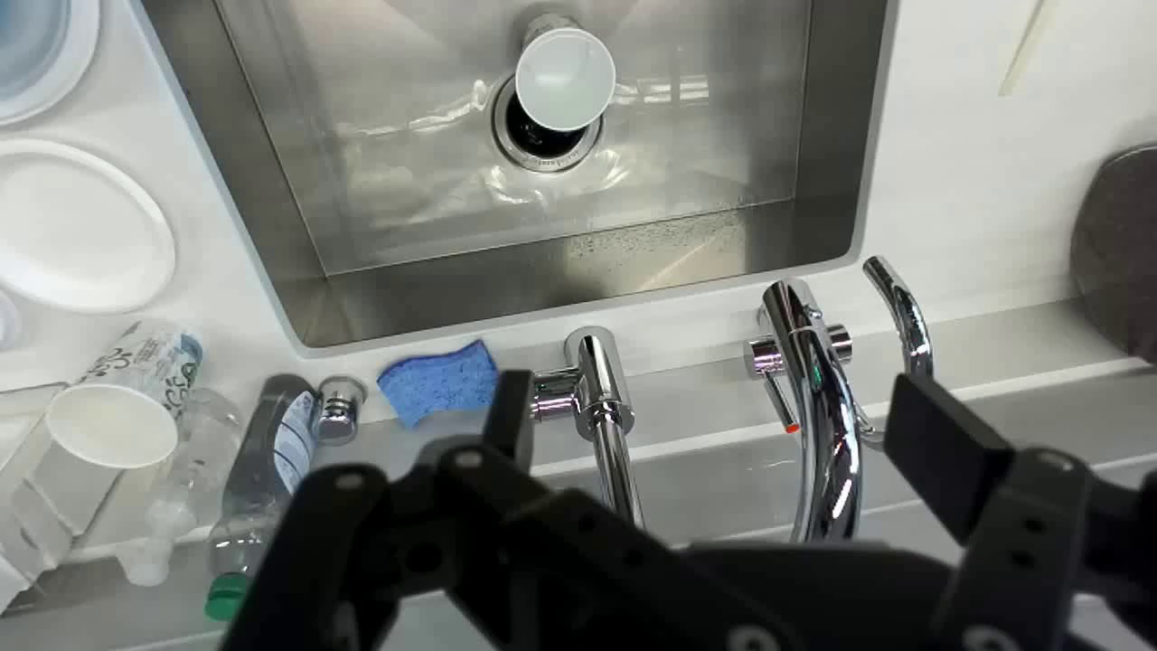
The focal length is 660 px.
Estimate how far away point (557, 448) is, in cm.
64.5
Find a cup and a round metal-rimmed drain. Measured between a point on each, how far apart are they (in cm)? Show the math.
Cup: pixel (110, 417), depth ~ 50.5 cm
Round metal-rimmed drain: pixel (544, 150), depth ~ 72.5 cm
Difference across the image ~ 41.0 cm
Depth difference = 72.5 - 50.5 = 22.0 cm
Total distance = sqrt(difference across the image**2 + depth difference**2) = sqrt(41.0**2 + 22.0**2) = 46.5 cm
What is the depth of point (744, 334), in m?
0.699
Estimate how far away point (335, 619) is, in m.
0.081
